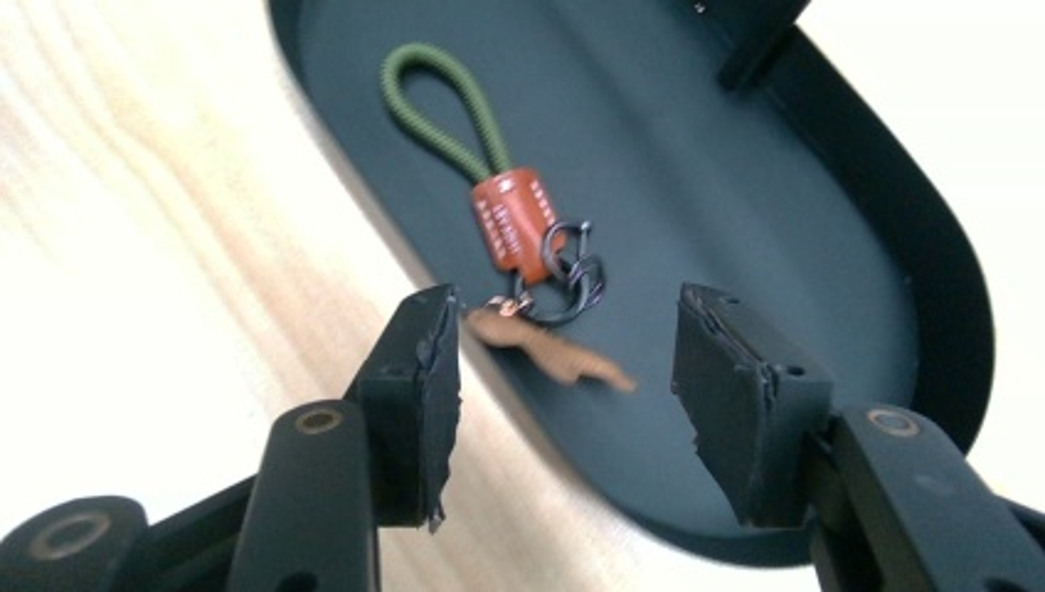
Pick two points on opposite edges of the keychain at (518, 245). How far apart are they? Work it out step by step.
Physical size: about 13.5 cm
Edge pixels: (447, 53), (570, 383)
Size in pixels = sqrt((570 - 447)^2 + (383 - 53)^2) = 352 px
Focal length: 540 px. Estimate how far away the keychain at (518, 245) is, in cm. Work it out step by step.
Depth = focal length * physical size / size in pixels = 540 * 13.5 / 352 = 20.7 cm
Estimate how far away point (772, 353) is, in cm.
7.4
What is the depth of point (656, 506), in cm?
18.4
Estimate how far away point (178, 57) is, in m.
0.21
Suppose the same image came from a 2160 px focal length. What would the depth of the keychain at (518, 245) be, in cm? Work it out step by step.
Depth = focal length * physical size / size in pixels = 2160 * 13.5 / 352 = 82.8 cm
